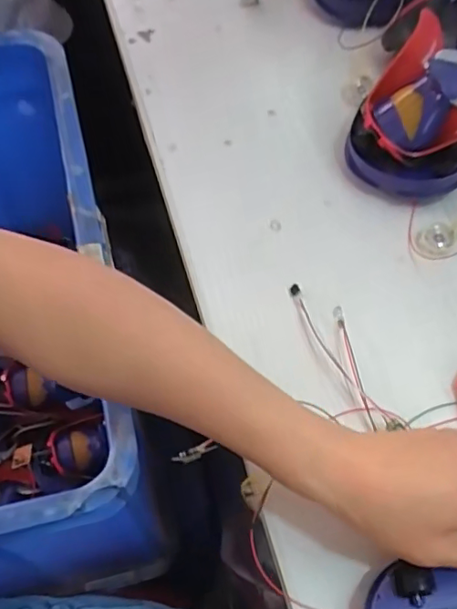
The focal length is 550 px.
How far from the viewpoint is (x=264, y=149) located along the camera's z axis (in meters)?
0.508

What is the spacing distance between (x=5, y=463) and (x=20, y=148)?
33.7 centimetres

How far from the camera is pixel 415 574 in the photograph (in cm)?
26.9

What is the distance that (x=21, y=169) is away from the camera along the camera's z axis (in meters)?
0.662

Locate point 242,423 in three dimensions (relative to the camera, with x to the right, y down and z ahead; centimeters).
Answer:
(0.7, 5.8, 25.7)

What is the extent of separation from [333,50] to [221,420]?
39.9cm

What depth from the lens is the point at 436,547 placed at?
24.3cm

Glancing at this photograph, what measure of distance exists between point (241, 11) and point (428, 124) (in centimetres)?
26.7

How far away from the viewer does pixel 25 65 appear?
0.588m

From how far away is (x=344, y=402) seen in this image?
353mm

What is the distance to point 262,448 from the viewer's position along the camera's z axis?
0.846 ft

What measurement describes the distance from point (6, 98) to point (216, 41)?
8.47 inches

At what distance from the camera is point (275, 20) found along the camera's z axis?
581 mm

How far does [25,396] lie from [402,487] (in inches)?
18.89

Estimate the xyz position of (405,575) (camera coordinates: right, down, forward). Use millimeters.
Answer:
(97, 148, 270)

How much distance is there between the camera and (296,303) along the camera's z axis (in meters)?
0.397

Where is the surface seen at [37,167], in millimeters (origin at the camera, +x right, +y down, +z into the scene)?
(-204, -140, 663)
